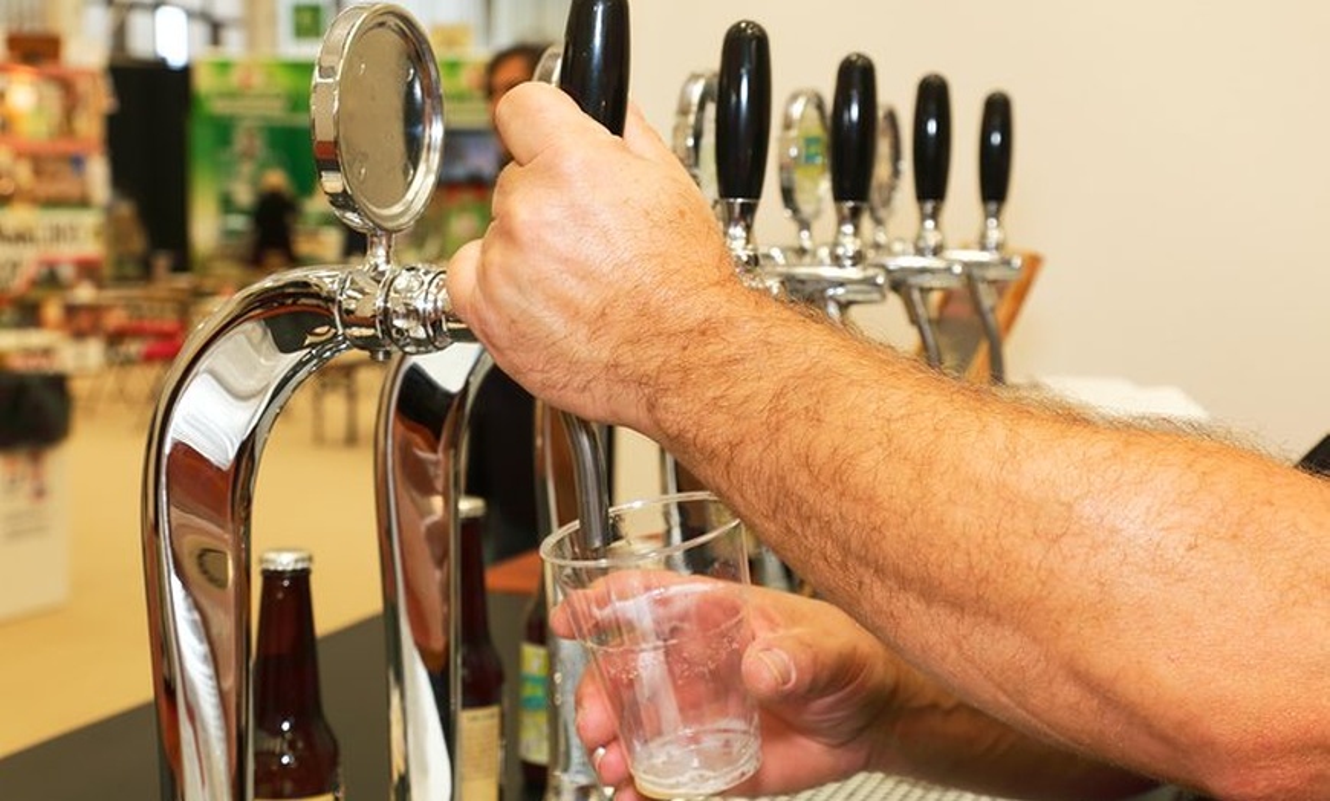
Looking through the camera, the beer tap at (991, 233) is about 2.14 m away.
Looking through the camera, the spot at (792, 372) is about 1.40 m away.
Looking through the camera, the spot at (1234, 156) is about 2.75 m away.
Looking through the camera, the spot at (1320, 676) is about 1.34 m away.
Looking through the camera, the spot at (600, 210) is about 1.40 m away.
